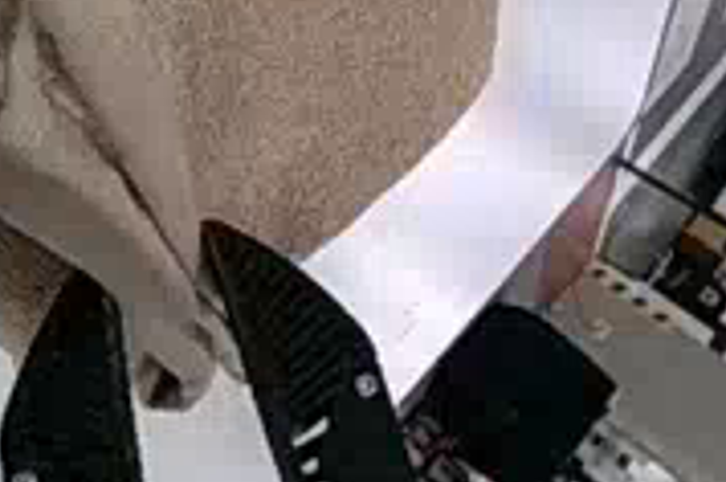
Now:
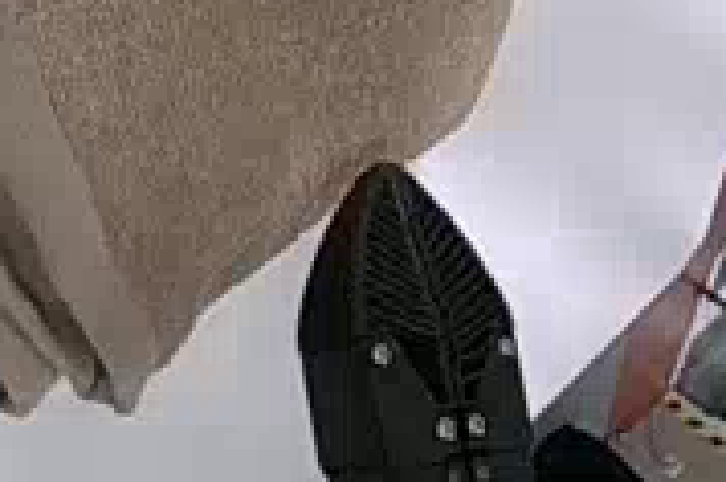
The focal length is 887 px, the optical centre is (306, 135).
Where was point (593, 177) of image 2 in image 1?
[537, 53]
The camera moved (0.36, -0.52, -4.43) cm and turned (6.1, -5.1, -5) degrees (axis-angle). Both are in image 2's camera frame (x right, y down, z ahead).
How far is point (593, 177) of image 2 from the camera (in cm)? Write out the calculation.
Same point in image 1: (537, 53)
Lens distortion: small
Corrected for the turn = (537, 53) rotated by (-6.1, 5.1, 5) degrees = (625, 171)
Shift in x = 625 - 593 = 32 px
Pixels from centre = 625 - 306 = 319 px
Depth = (focal length × move right - pixels from centre × move ahead) / shift = (887 × 0.36 - 319 × (-4.43)) / 32 = (319.32 - (-1413.17)) / 32 = 1732.49 / 32 = 54.1 cm
